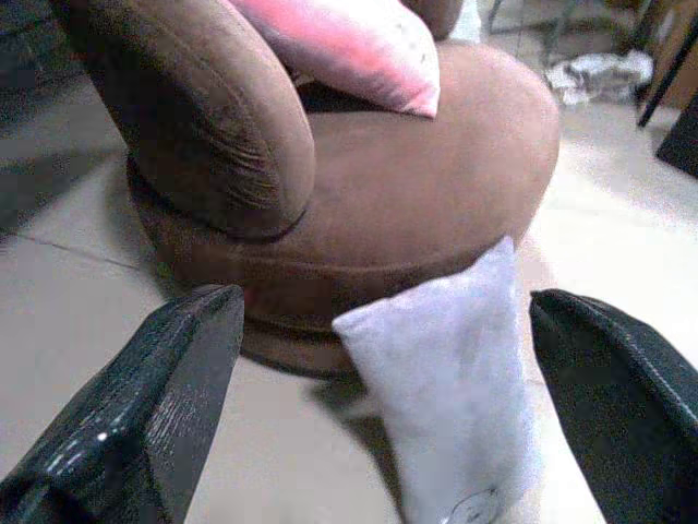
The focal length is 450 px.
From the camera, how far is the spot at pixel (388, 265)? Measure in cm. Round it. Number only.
57
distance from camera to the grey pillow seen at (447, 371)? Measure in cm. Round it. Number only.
55
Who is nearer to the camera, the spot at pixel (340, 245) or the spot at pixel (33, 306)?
spot at pixel (340, 245)
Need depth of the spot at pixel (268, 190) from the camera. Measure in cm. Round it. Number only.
50
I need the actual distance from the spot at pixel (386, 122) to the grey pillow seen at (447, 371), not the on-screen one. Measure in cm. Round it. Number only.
38
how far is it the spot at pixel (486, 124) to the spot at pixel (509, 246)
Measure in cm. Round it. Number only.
21
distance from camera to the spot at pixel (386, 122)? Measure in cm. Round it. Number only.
69
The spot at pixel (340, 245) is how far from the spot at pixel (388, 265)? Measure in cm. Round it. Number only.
7
